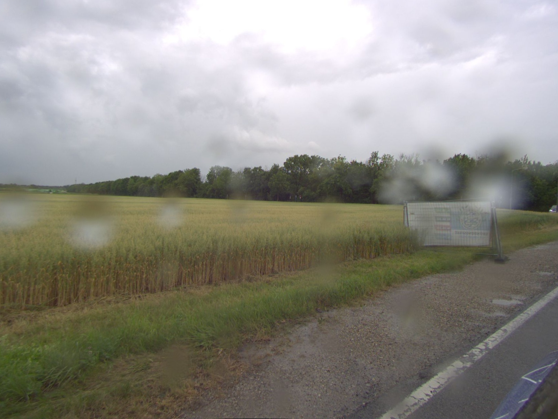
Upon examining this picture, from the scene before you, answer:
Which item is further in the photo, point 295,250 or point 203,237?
point 295,250

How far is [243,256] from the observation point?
8.32 meters

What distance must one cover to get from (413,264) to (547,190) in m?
79.4

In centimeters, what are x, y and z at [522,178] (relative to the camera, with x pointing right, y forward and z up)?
(4929, 7397, 607)

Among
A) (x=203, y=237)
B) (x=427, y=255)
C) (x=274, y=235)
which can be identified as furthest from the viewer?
(x=427, y=255)

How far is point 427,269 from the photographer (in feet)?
29.3

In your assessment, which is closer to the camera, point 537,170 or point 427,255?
point 427,255

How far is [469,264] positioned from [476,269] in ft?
3.12

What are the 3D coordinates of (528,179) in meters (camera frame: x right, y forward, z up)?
(48.59, 71.33, 5.57)

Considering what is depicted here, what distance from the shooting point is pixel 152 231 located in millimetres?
8268

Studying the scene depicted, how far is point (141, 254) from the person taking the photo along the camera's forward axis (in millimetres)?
6530

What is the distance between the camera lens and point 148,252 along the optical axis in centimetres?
666

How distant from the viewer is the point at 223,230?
8.80 metres

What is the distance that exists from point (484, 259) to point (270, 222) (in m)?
7.54

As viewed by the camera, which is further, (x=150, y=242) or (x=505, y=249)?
(x=505, y=249)

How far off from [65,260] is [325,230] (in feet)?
23.5

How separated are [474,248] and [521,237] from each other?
7.47m

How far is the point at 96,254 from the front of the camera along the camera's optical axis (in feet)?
19.2

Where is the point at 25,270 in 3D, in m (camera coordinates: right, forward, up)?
(-4.09, 5.31, -0.94)

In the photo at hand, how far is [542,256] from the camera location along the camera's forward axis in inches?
488

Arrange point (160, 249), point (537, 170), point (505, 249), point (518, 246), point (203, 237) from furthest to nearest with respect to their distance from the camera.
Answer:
point (537, 170), point (518, 246), point (505, 249), point (203, 237), point (160, 249)

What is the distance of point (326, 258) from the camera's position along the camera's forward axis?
10.3 meters

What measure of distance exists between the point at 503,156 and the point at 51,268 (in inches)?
3428
